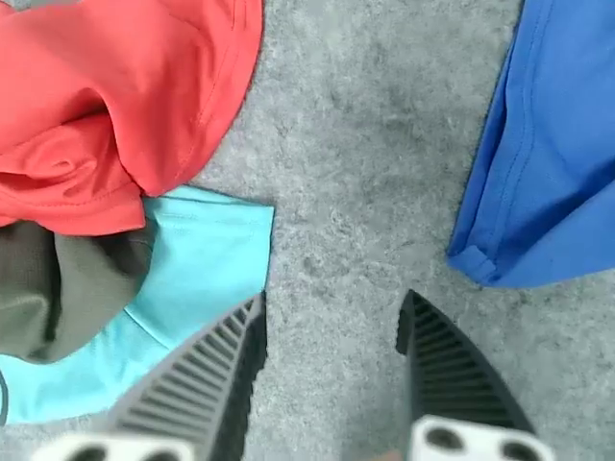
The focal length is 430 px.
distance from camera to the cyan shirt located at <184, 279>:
25.6 cm
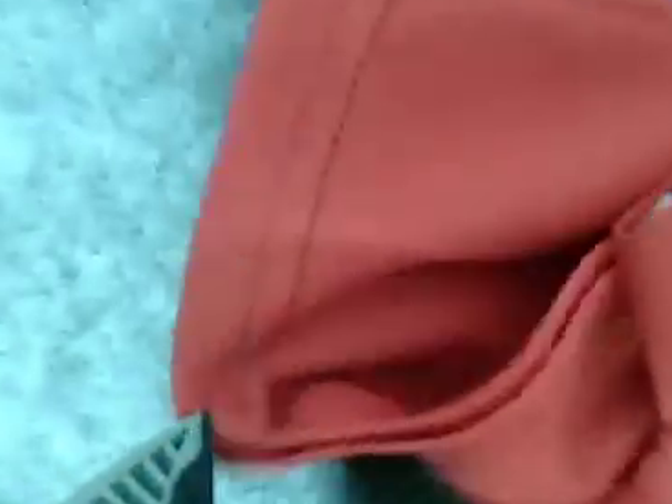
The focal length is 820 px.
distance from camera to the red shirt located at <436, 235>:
13.4 cm
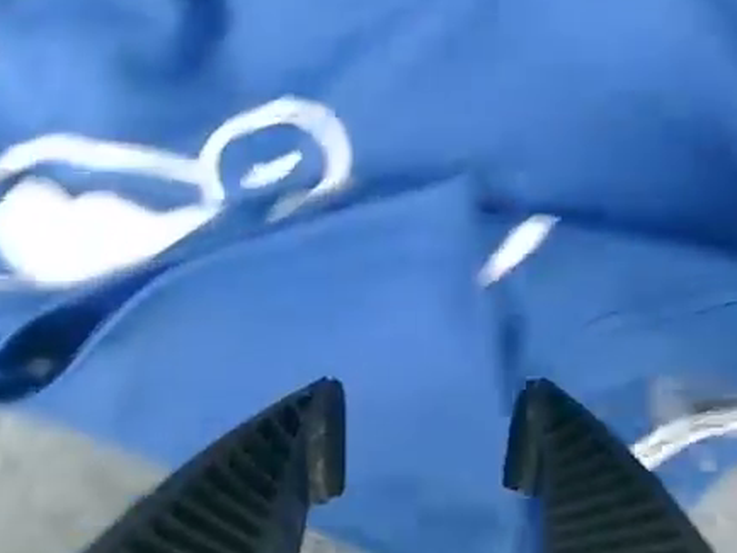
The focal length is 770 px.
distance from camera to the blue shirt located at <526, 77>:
15.9 cm
